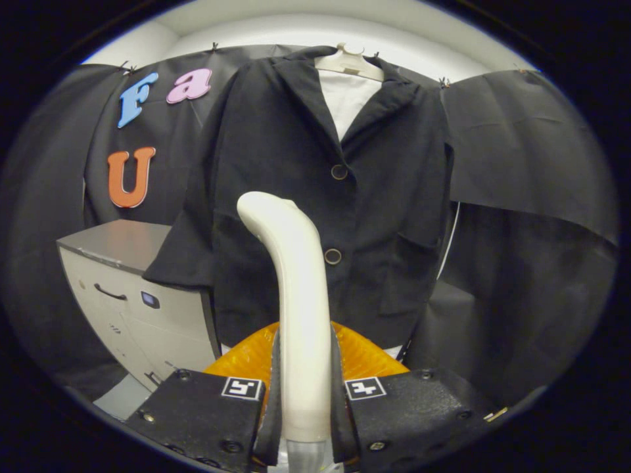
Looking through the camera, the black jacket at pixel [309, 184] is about 0.262 meters away.
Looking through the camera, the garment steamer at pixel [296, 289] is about 0.117 meters away.
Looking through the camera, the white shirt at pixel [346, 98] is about 0.265 meters away.
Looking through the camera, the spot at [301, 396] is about 0.074 meters away.
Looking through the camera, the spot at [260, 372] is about 0.076 meters away.
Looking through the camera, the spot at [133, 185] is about 0.591 meters away.
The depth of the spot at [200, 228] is 0.322 meters.
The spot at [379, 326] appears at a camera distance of 0.294 meters.
